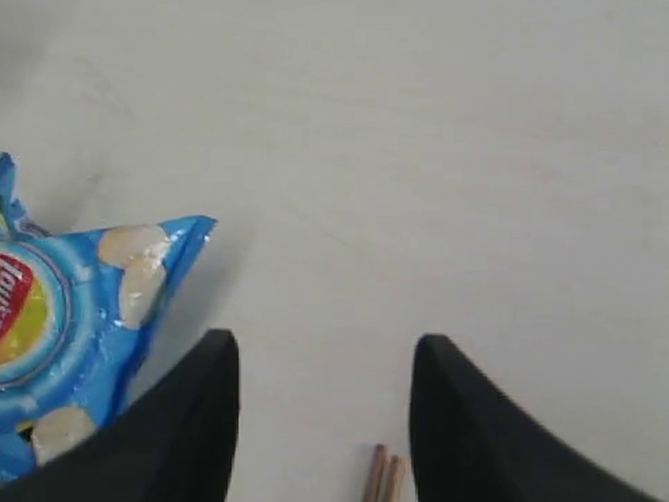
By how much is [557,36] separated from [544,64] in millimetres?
26

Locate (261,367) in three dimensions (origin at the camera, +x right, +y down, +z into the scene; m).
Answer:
(-0.033, 0.052, 0.305)

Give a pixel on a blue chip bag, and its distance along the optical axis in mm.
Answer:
(14, 326), 248 mm

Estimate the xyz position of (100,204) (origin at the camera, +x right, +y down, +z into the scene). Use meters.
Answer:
(-0.117, -0.023, 0.335)

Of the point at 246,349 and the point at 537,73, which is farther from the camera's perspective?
the point at 537,73

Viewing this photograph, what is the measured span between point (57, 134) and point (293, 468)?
20.9 centimetres

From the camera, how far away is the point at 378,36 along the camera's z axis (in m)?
0.409

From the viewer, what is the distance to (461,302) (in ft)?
1.091

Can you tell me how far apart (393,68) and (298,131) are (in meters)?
0.076

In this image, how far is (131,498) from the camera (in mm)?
66

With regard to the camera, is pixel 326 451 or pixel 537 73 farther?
pixel 537 73

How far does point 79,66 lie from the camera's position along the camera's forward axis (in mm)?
375

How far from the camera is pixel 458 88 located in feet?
1.297

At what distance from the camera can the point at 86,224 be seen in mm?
329

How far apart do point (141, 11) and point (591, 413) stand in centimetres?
32.6

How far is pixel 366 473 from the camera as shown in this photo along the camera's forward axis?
0.954 ft

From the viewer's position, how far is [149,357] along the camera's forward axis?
300 millimetres

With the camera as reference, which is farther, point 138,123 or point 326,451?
point 138,123
